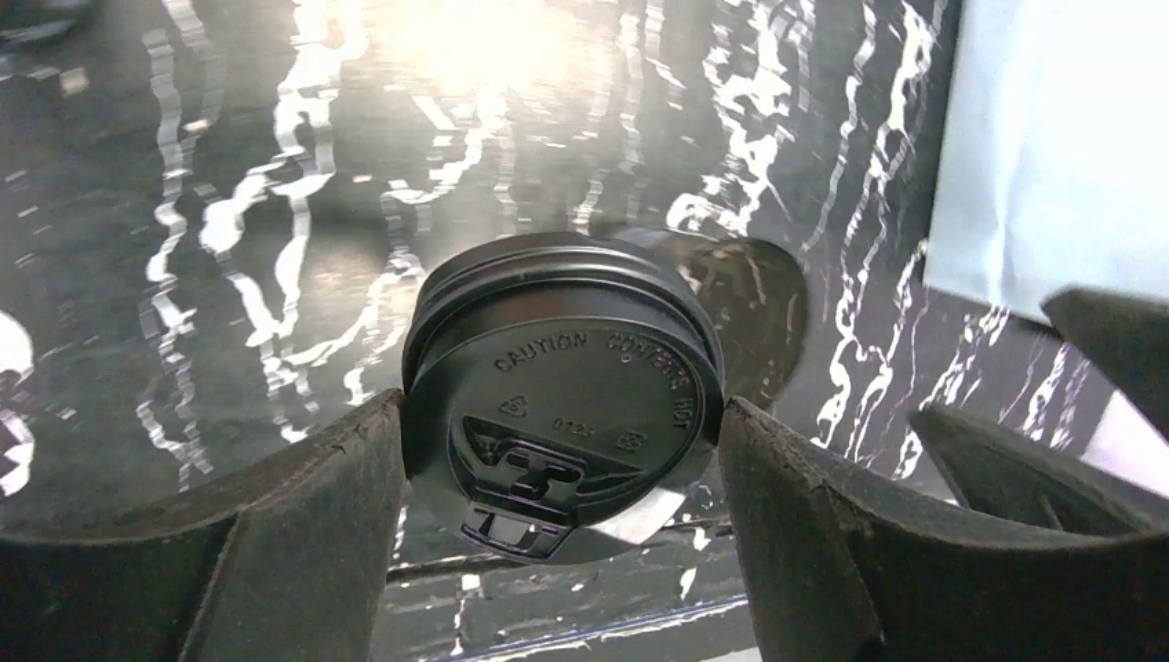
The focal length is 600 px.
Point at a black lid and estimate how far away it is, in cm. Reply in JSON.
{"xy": [561, 359], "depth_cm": 12.4}
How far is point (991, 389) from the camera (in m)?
0.492
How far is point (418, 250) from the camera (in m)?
0.271
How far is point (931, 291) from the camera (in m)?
0.418
